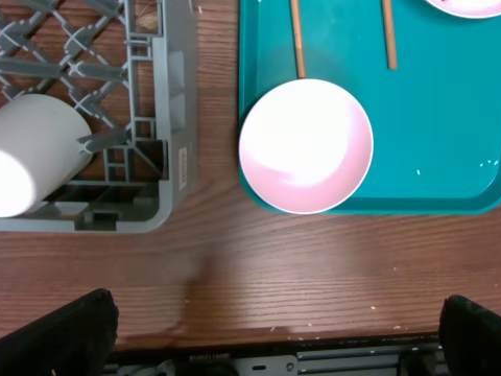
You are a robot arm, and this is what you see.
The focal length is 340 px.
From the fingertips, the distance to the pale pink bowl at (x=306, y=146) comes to 252 mm.
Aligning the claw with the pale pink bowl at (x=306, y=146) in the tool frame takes 26 mm to the right and 37 mm down.
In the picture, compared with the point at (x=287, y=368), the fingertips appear higher.
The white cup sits 218 mm from the gripper's fingertips.
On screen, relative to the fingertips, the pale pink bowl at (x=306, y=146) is higher.
